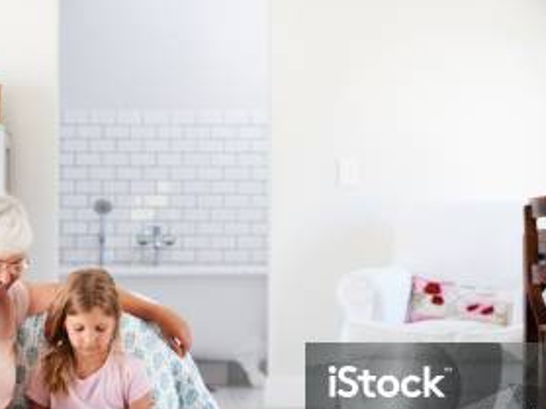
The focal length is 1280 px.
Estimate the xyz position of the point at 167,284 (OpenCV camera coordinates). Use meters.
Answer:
(-0.61, 0.46, 7.30)

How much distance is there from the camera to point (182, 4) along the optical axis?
8.35 metres

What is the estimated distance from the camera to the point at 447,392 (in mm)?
5274

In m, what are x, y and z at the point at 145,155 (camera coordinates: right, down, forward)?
(-0.83, -0.32, 8.36)

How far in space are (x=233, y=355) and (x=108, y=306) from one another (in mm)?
4233

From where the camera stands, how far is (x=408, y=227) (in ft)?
19.2

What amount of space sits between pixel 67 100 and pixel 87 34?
1.47ft

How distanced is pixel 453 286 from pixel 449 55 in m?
1.24

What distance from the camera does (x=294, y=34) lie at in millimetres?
6093

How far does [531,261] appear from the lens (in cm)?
434

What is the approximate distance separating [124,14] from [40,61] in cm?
236

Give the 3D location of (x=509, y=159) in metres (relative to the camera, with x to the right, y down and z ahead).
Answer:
(1.12, -0.21, 6.16)

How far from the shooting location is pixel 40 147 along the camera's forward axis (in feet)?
19.7

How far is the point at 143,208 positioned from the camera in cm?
833

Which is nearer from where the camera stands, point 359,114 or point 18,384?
point 18,384

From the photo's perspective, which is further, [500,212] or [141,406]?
[500,212]

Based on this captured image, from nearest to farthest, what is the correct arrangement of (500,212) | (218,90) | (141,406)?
1. (141,406)
2. (500,212)
3. (218,90)

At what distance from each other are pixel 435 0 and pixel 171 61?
2609 mm

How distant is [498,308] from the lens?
5.21 metres

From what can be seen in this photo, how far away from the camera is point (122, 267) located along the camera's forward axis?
809 centimetres

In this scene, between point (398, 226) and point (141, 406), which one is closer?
point (141, 406)

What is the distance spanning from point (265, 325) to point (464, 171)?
174 centimetres

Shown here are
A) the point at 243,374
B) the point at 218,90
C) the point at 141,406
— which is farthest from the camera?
the point at 218,90
